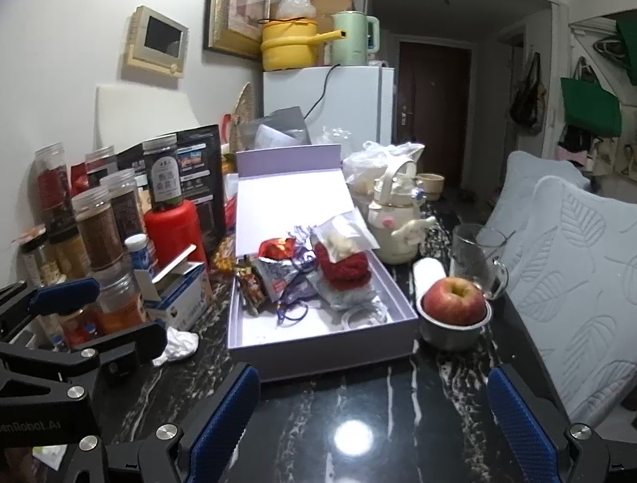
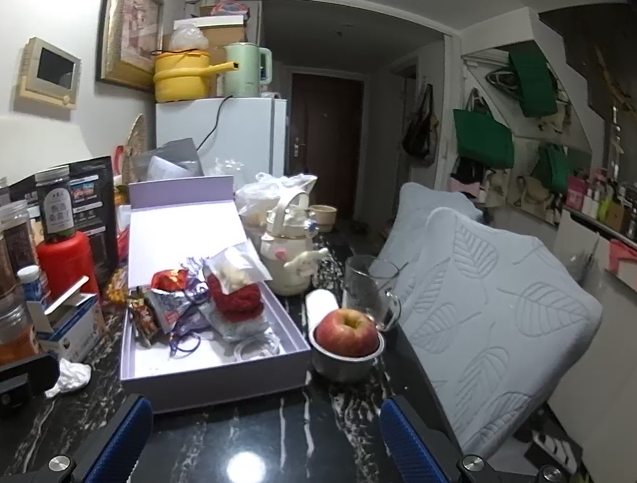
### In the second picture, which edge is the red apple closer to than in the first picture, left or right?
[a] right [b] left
[b] left

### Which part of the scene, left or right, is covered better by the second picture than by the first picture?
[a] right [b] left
[a] right

